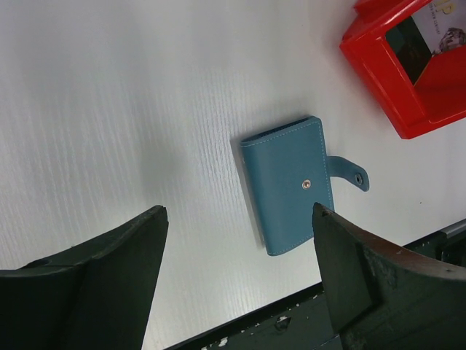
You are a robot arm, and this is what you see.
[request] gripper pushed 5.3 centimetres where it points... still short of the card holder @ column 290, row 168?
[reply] yes
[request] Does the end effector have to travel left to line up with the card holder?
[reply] no
